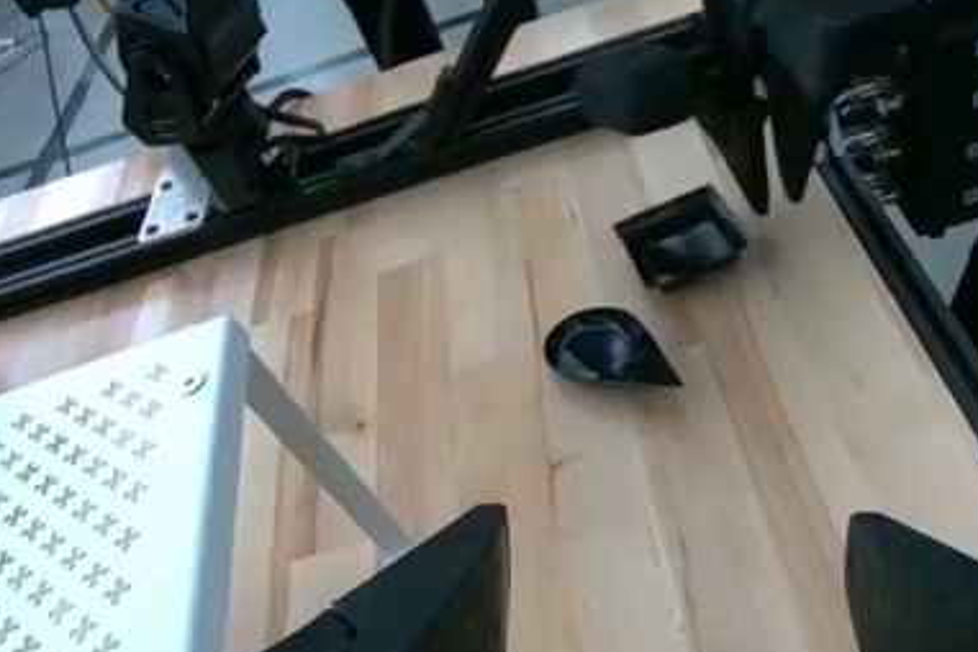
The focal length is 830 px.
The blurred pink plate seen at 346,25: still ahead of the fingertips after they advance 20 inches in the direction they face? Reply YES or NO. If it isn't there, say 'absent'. absent
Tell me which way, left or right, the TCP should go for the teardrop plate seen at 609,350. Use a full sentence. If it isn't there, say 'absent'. For alignment with the teardrop plate seen at 609,350, the direction of travel is left.
